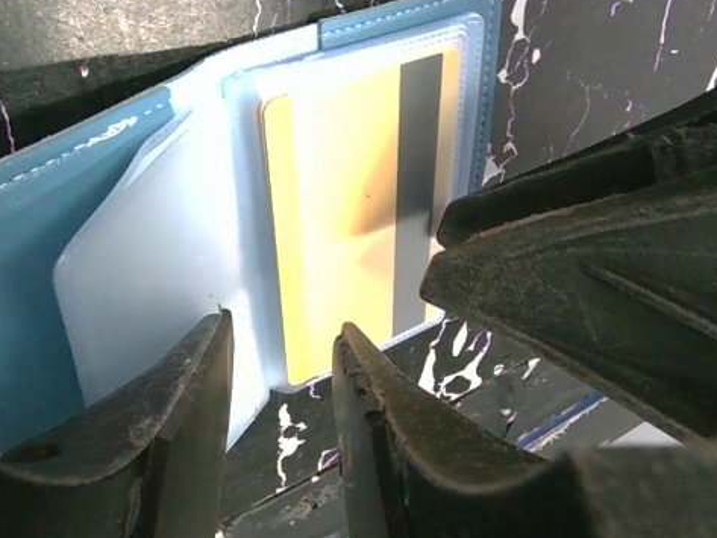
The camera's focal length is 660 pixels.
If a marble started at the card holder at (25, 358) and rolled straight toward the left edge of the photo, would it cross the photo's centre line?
no
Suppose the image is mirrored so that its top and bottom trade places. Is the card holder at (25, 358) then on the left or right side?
left
